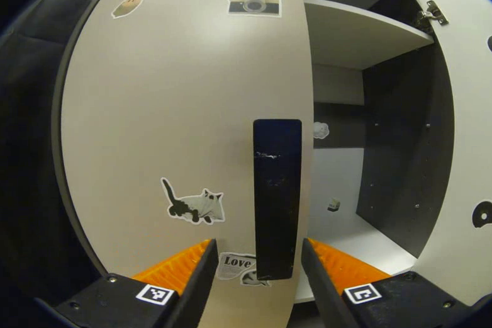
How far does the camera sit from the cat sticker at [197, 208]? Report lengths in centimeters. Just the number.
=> 16.5
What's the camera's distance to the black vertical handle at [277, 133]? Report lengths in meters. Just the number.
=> 0.117
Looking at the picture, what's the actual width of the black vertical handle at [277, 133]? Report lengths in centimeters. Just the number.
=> 2.8
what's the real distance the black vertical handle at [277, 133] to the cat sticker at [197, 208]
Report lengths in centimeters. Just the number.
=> 10.6
